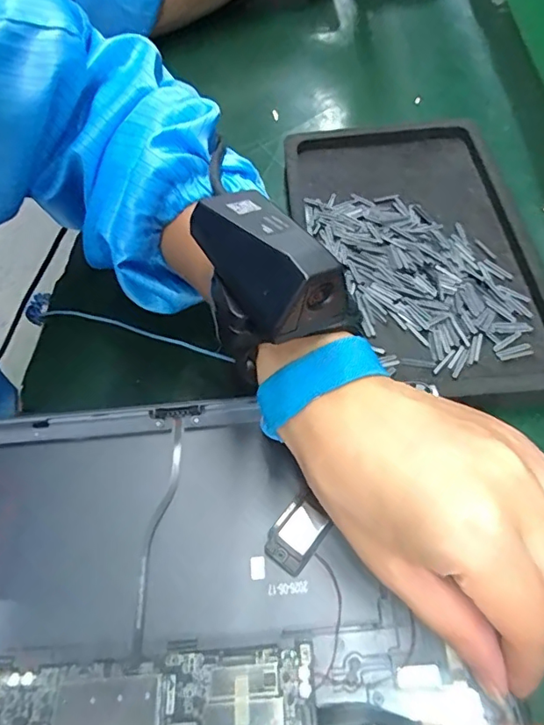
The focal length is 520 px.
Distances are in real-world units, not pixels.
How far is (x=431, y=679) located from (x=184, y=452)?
14.0 centimetres

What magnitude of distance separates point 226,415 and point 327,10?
1.730 feet

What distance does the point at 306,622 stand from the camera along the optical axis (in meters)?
0.208

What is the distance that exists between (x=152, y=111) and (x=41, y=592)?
22.3cm

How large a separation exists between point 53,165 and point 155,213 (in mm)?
68

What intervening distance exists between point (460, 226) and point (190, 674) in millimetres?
303

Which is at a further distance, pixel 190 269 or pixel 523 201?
pixel 523 201

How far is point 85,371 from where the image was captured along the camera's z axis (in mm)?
337

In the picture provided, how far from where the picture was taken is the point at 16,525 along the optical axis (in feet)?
0.805

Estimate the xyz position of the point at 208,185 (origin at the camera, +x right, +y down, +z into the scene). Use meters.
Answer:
(-0.031, -0.085, 0.247)

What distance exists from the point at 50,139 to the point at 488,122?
0.356 meters

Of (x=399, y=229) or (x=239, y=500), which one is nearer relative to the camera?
(x=239, y=500)

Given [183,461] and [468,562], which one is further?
[183,461]

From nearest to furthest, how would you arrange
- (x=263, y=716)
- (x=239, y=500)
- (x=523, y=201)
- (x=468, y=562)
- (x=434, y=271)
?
(x=468, y=562) → (x=263, y=716) → (x=239, y=500) → (x=434, y=271) → (x=523, y=201)

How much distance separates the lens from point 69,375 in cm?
33.6

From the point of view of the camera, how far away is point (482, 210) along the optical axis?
0.358 metres

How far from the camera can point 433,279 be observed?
0.324 meters

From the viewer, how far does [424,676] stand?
19.4 centimetres

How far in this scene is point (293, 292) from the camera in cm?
17.0

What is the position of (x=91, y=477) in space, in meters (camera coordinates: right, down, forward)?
(-0.086, 0.054, 0.255)

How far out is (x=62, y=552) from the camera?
238 millimetres

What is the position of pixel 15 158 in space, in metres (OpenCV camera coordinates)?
(-0.123, -0.098, 0.249)

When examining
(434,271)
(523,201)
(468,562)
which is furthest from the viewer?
(523,201)
